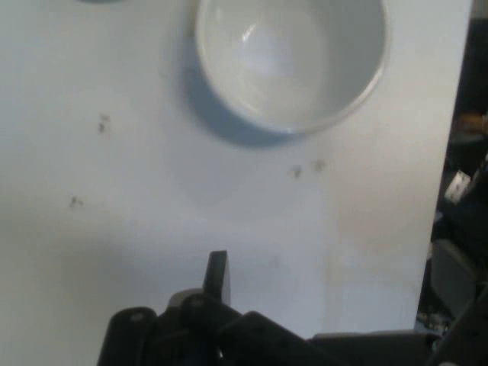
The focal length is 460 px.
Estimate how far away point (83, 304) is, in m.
0.413
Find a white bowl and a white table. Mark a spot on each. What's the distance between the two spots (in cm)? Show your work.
White bowl: pixel (290, 62), depth ≈ 40.6 cm
White table: pixel (115, 191), depth ≈ 41.4 cm
Difference across the image ≈ 19.3 cm
Depth difference = 41.4 − 40.6 = 0.8 cm
Total distance = √(difference across the image² + depth difference²) = √(19.3² + 0.8²) = 19.3 cm
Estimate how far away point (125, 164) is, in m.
0.415
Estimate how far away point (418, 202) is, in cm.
40.8
